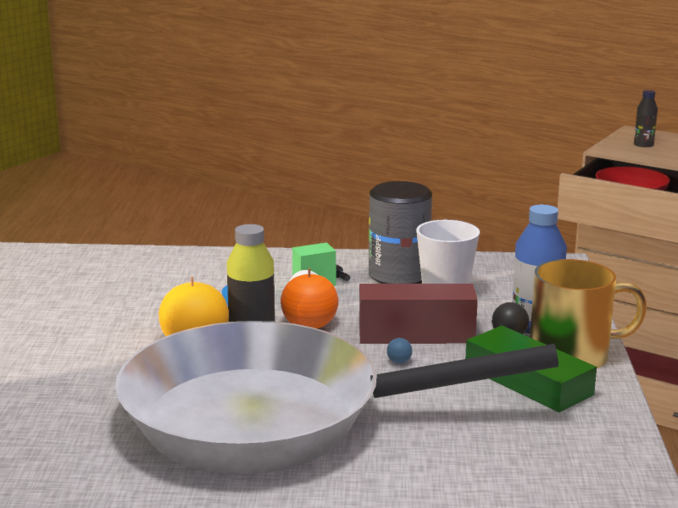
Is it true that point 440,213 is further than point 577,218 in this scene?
Yes

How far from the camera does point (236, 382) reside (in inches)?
45.58

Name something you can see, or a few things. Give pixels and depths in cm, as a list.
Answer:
- ball (511, 317): 123.7 cm

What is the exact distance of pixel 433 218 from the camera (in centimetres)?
403.5

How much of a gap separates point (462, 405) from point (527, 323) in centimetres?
16.4

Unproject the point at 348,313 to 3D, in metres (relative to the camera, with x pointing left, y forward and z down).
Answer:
(-0.011, 1.319, 0.067)

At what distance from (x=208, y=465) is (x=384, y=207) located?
453mm

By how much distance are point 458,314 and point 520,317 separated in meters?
0.066

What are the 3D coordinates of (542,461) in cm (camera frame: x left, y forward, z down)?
(-17.9, 103.1, 18.3)

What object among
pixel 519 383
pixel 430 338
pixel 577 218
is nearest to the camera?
pixel 519 383

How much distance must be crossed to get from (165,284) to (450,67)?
2572 millimetres

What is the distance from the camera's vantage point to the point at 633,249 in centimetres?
284.8

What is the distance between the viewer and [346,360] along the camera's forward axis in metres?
1.142

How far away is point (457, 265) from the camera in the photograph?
4.311ft

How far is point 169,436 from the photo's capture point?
0.988 meters

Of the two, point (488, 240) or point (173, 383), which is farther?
point (488, 240)

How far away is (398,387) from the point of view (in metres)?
1.077

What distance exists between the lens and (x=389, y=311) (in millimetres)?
1234
